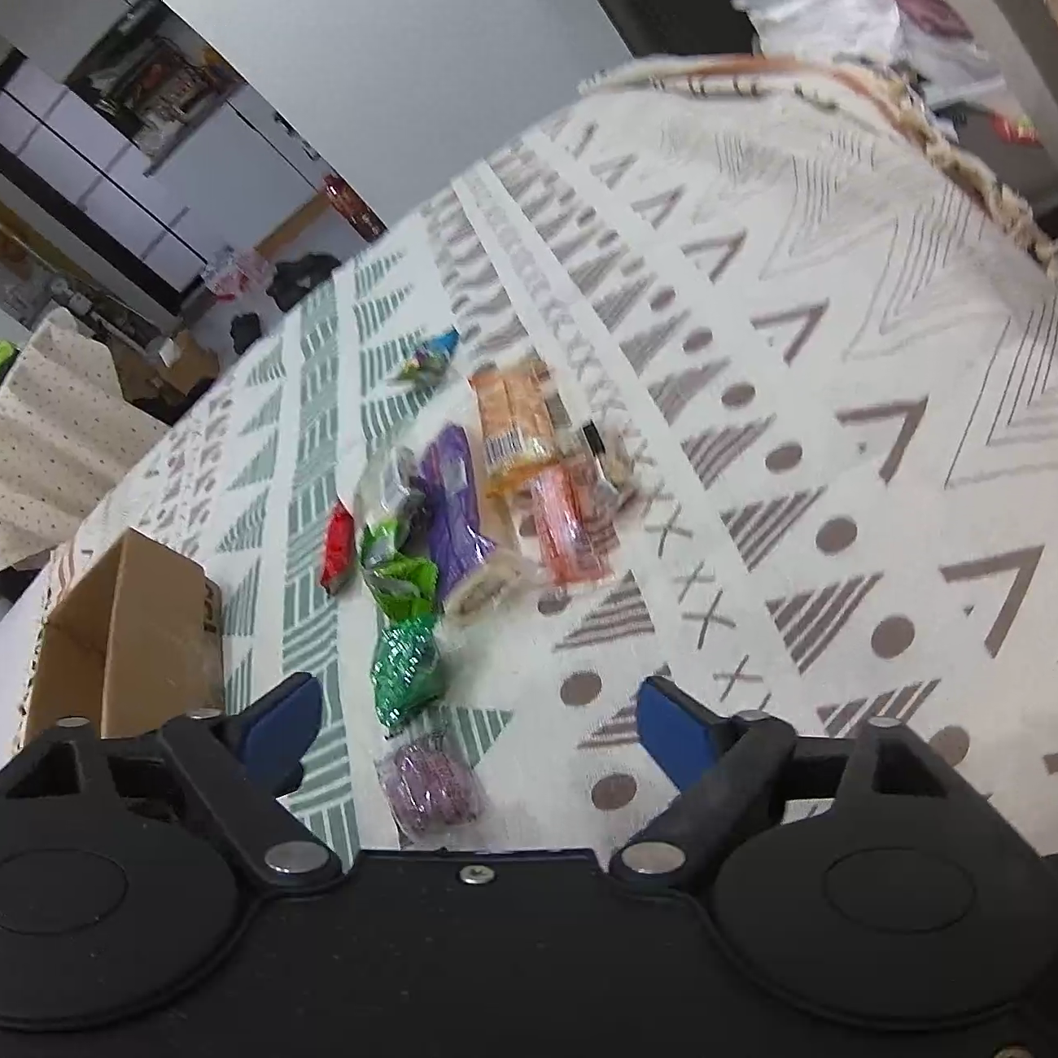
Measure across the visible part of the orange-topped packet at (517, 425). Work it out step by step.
True size: about 3.8 cm
Opposite edges: (482, 432), (551, 420)
Size in the image = sqrt((551 - 482)^2 + (432 - 420)^2) = 70 px
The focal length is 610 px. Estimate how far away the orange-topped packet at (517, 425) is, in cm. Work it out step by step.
Depth = focal length * true size / size in the image = 610 * 3.8 / 70 = 33.1 cm
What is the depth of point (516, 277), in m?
0.429
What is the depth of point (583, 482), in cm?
27.5
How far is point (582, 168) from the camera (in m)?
0.444
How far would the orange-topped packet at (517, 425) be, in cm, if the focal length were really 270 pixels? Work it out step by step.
Depth = focal length * true size / size in the image = 270 * 3.8 / 70 = 14.7 cm
